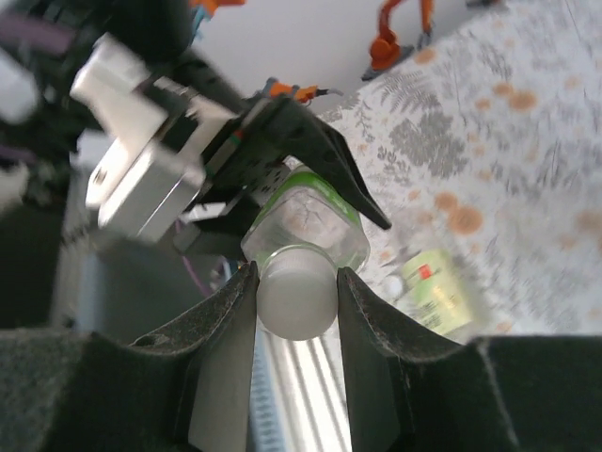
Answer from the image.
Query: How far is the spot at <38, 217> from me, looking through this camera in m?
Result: 1.113 metres
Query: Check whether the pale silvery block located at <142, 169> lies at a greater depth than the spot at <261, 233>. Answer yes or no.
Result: No
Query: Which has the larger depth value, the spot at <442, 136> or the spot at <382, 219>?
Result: The spot at <442, 136>
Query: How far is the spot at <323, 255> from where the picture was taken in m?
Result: 0.142 metres
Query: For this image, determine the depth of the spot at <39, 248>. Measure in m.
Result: 1.024 metres
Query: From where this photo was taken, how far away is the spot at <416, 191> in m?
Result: 0.579 metres
